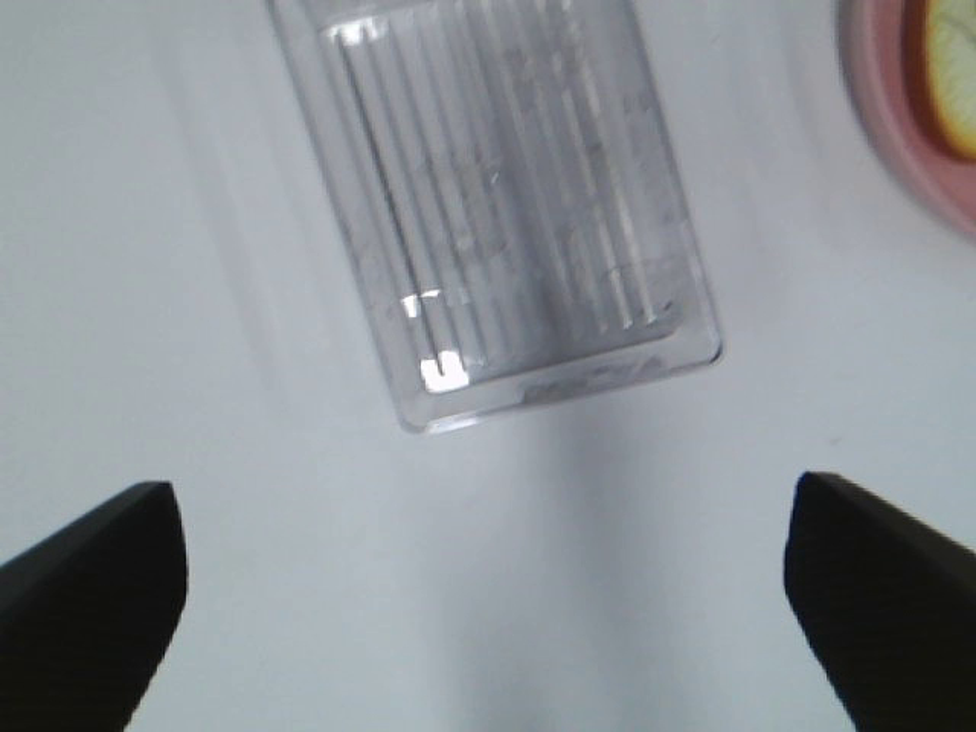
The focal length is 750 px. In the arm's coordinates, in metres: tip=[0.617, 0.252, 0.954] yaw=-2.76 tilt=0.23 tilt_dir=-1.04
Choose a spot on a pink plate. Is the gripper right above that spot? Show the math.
Pink plate: pixel (882, 54)
Going straight down, the gripper lands at: (492, 336)
Offset right in the image ≈ 0.162 m
Offset up in the image ≈ 0.122 m
Image right, in the arm's axes = (cos(yaw), sin(yaw)) = (cos(-2.76), sin(-2.76)) = (-0.928, -0.372)
Image up, in the arm's axes = (-sin(yaw), cos(yaw)) = (0.372, -0.928)
Move = offset right * image right + offset up * image up = 0.162 * (-0.928, -0.372) + 0.122 * (0.372, -0.928) = (-0.105, -0.173) m
New position = tip + move = (0.617, 0.252) + (-0.105, -0.173) = (0.512, 0.079) m
Distance to move = sqrt((-0.105)^2 + (-0.173)^2) = 0.202 m
Lined up (within 0.02 m)? 0.202 >= 0.02, so no
